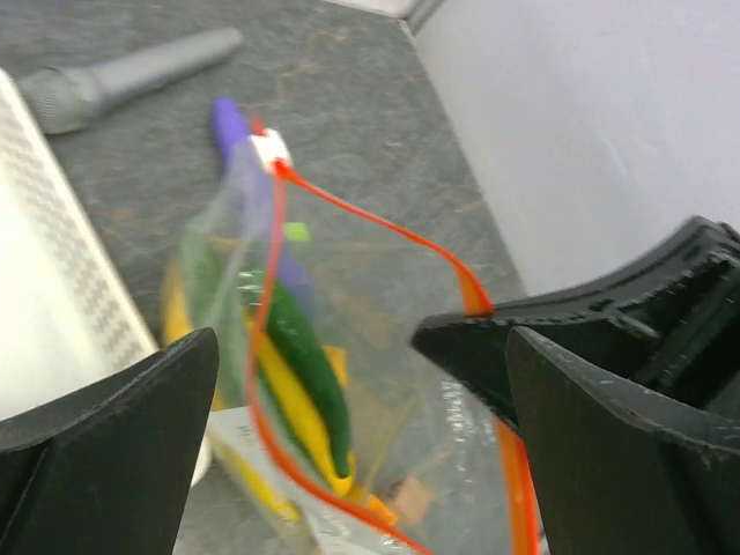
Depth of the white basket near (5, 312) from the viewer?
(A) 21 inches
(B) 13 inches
(B)
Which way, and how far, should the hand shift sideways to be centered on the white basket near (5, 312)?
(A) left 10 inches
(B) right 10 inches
(A)
